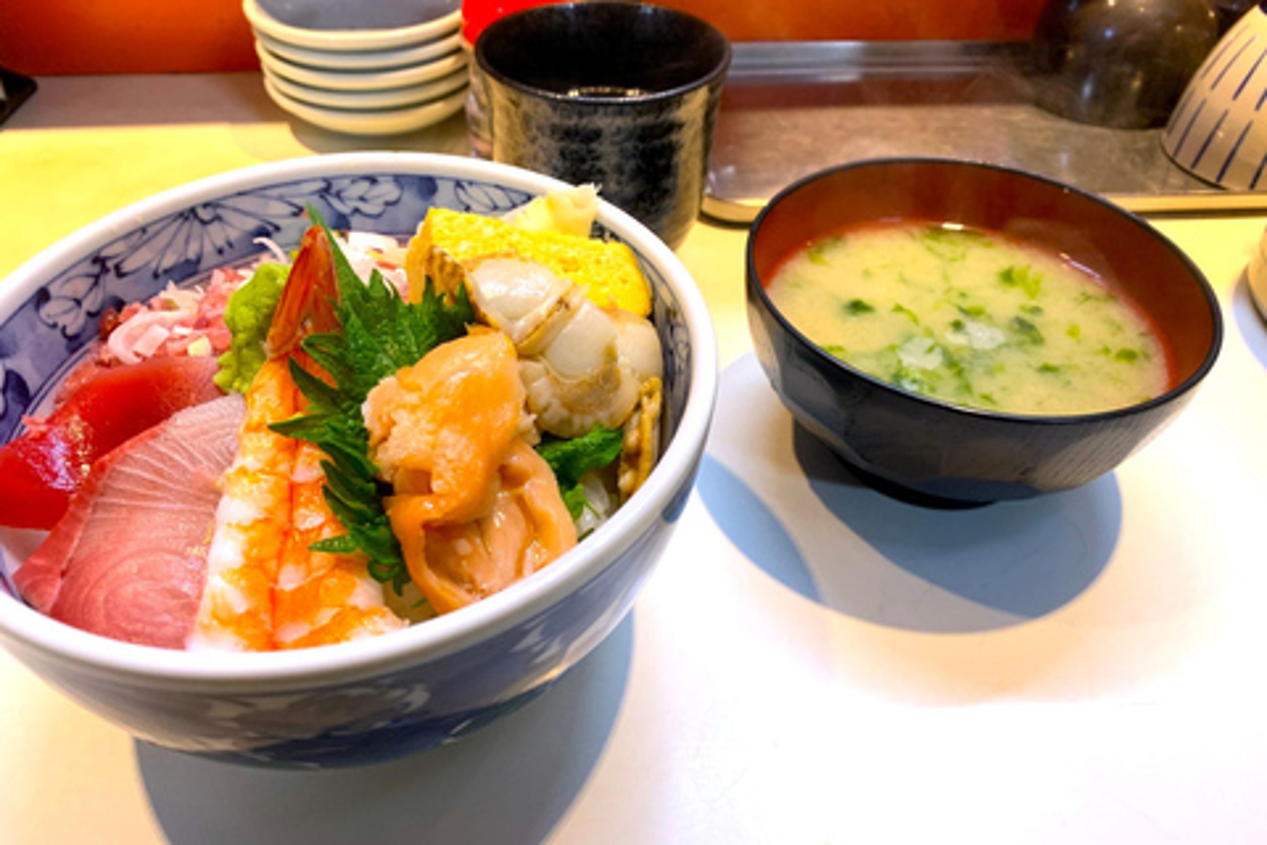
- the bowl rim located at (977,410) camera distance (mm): 266
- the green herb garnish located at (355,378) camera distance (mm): 237
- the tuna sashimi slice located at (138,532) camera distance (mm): 235
